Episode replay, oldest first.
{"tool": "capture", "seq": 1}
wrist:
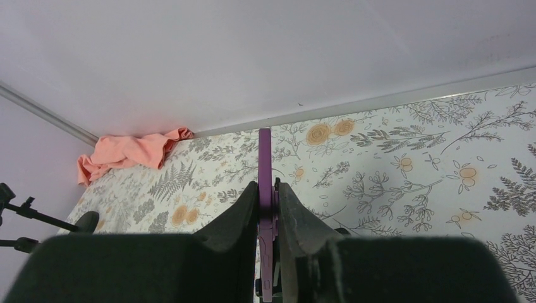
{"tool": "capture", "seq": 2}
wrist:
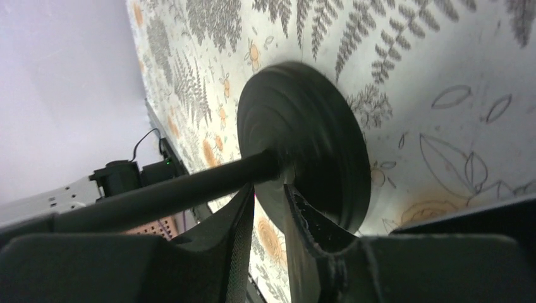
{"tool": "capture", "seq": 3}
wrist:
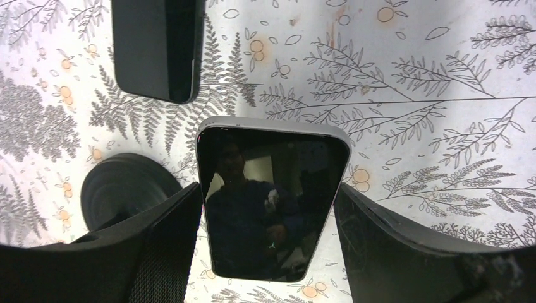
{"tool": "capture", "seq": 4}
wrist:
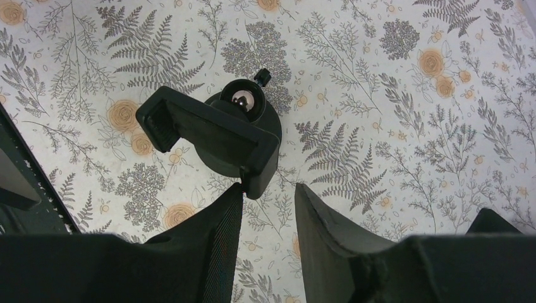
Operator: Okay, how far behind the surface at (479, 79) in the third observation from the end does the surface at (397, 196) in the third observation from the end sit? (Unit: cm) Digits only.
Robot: 3.7
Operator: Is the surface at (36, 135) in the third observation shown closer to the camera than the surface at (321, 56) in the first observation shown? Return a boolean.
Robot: true
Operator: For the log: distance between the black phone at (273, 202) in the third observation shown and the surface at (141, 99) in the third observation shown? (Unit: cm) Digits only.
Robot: 14.6
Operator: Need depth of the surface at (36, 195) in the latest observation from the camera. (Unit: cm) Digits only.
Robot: 16.4
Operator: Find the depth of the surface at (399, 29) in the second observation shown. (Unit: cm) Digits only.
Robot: 9.5
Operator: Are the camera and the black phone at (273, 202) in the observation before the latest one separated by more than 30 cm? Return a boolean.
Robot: false
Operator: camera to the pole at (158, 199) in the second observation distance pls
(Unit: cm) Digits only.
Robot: 13.3
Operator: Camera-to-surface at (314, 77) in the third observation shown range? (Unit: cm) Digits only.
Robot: 17.3
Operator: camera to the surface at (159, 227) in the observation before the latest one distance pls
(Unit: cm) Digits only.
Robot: 9.0
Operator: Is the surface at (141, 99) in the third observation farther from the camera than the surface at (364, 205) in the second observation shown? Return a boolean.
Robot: true
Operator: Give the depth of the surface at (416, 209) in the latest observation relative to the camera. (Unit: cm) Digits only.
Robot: 38.9
